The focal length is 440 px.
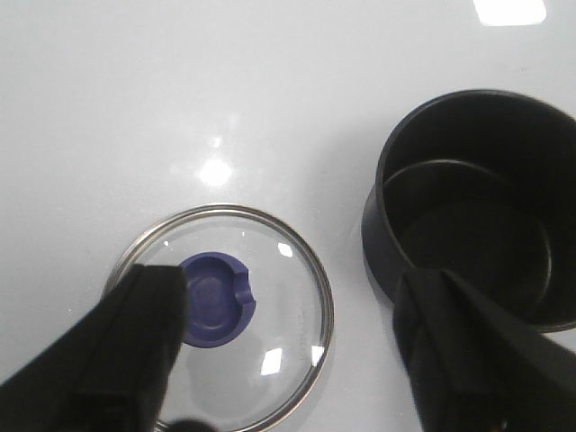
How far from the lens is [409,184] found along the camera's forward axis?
1.286 ft

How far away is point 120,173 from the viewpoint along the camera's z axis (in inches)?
15.22

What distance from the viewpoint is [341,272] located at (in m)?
0.357

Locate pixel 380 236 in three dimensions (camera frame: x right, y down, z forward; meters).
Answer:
(0.063, 0.028, 0.304)

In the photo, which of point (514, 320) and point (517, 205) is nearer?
point (514, 320)

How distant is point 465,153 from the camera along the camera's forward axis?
1.270 feet

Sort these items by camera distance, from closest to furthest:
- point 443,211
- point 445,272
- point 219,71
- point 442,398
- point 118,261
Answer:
1. point 442,398
2. point 445,272
3. point 118,261
4. point 443,211
5. point 219,71

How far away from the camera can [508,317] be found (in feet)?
0.277

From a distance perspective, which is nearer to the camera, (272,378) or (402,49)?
(272,378)

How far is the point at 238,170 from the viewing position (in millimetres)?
394

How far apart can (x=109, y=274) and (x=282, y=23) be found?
30.6 cm

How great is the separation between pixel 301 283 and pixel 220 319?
3.35 inches

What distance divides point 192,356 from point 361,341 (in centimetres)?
12.6

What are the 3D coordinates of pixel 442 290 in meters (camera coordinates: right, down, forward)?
(0.034, 0.021, 0.099)

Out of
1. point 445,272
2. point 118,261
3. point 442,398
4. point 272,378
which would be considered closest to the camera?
point 442,398

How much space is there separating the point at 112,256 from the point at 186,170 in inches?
3.71

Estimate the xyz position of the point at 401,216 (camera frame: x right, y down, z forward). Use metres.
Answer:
(0.097, 0.017, 0.379)

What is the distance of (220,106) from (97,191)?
13.4 centimetres

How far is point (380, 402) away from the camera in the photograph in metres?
0.316

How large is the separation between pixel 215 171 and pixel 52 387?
0.329 metres

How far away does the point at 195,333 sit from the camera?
0.276 m

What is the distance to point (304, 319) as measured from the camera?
339 millimetres

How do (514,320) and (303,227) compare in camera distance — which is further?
(303,227)
